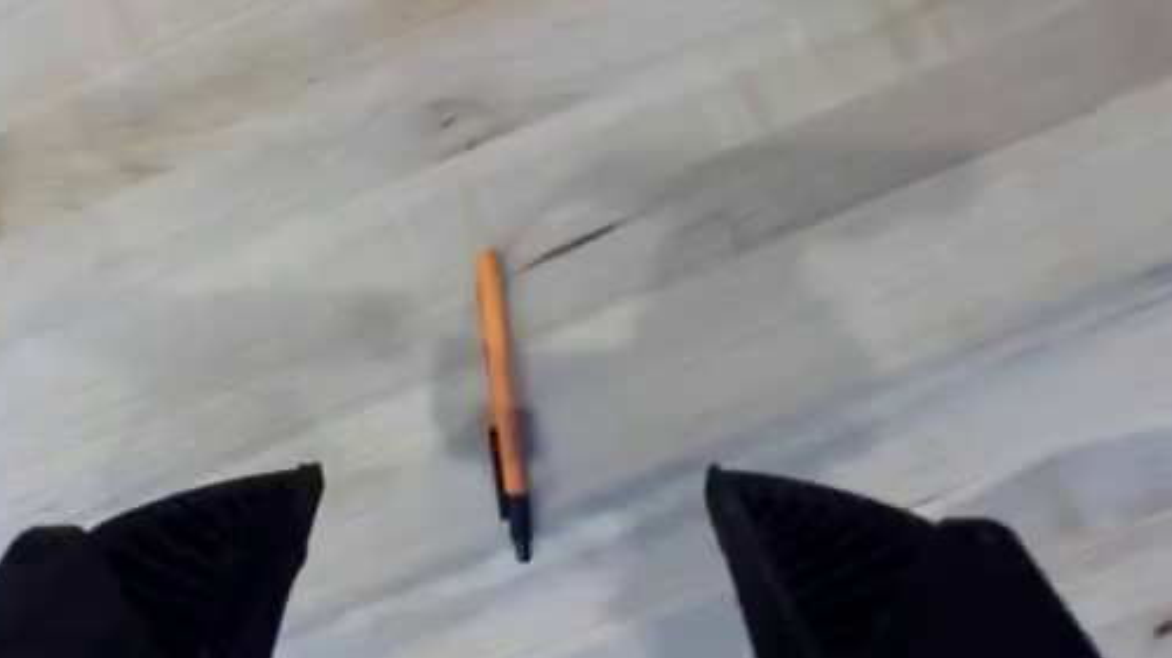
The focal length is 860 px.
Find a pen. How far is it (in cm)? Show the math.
Location: (508, 461)
Opposite edges: (483, 250), (520, 560)
Apparent span = √((520 − 483)² + (560 − 250)²) = 312 px
True span ≈ 14.4 cm
Distance = focal length × true span ÷ apparent span = 860 × 14.4 ÷ 312 = 39.7 cm
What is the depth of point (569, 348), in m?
0.399
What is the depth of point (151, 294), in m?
0.402
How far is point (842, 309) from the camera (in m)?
0.394
